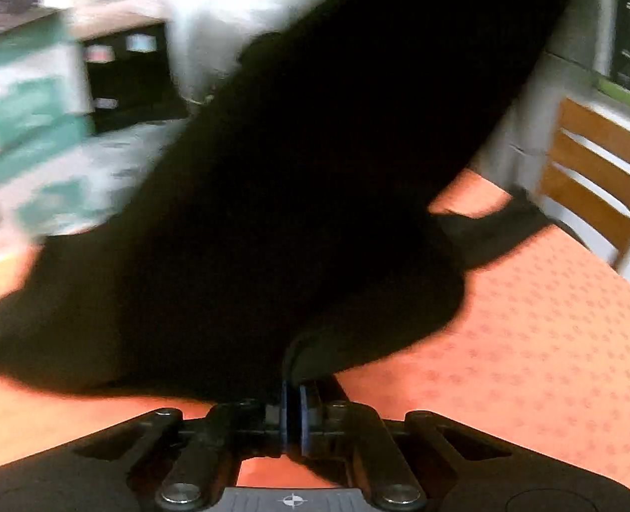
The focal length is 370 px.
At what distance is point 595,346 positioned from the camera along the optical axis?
0.284 meters

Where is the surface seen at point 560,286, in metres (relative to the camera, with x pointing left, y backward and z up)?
(-0.280, -0.357, -0.026)

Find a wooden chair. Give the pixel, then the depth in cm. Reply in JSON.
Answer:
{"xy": [602, 173], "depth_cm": 84.3}

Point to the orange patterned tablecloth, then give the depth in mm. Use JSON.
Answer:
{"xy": [547, 348], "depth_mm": 286}

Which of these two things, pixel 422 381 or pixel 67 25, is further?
pixel 67 25

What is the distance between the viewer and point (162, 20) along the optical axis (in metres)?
0.723

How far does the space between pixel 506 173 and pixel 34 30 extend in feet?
4.694

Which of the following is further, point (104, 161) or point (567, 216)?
point (567, 216)

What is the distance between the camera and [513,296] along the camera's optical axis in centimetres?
34.3

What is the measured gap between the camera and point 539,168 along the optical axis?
116.0 centimetres

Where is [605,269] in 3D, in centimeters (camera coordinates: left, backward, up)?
(-38.6, -38.5, -0.5)

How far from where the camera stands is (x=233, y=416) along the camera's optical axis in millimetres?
90

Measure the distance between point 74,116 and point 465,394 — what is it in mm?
547

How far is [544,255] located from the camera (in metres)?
0.404

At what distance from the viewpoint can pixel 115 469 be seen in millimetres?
57

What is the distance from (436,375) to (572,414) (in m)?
0.126

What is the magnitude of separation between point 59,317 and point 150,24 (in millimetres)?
768

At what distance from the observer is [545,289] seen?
1.156 feet

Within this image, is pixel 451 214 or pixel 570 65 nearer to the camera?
pixel 451 214

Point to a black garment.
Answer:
(308,188)
